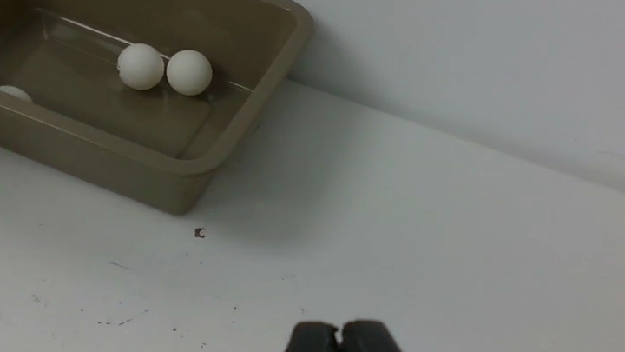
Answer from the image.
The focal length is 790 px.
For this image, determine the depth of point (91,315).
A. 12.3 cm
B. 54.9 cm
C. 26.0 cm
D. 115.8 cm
B.
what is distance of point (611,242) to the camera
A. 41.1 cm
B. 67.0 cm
B.
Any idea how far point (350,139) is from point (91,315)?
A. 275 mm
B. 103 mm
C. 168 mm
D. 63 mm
A.
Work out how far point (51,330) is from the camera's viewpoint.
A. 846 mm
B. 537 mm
B.
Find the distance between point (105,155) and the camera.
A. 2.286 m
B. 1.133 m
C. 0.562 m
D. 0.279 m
C.
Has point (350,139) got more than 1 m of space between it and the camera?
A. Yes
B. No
B.
